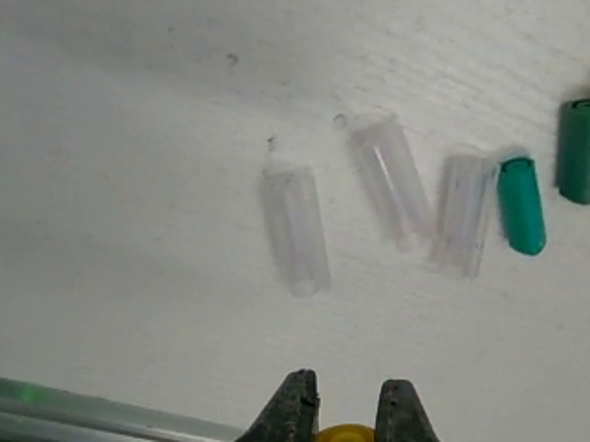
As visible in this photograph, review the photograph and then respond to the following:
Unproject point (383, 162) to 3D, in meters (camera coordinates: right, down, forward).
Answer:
(0.027, -0.017, 0.219)

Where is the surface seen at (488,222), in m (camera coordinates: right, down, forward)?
(0.062, 0.000, 0.226)

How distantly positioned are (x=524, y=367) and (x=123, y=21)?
0.608 ft

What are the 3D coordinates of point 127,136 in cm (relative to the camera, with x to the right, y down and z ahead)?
(-4.7, -2.3, 21.6)

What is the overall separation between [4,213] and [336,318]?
110 mm

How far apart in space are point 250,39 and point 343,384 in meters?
0.133

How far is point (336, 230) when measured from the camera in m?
0.233

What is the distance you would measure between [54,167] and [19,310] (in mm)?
56

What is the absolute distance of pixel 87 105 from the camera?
21.1 cm

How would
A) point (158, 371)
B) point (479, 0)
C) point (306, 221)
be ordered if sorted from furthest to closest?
point (158, 371)
point (306, 221)
point (479, 0)

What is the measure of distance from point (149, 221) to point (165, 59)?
51mm

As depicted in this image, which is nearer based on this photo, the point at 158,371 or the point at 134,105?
the point at 134,105

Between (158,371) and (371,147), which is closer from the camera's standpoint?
(371,147)

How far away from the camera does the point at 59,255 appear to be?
9.29 inches

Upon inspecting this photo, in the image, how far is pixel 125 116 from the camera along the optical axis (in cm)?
21.3

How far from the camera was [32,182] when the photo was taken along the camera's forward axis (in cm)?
22.3

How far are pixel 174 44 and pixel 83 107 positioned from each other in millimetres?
32

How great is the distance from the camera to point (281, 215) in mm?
230

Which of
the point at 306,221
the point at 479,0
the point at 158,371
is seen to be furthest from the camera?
the point at 158,371

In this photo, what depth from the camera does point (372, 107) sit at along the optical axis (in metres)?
0.212

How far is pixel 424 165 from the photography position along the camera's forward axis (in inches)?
8.84

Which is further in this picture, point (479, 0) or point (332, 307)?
point (332, 307)

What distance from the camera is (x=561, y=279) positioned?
0.247 meters
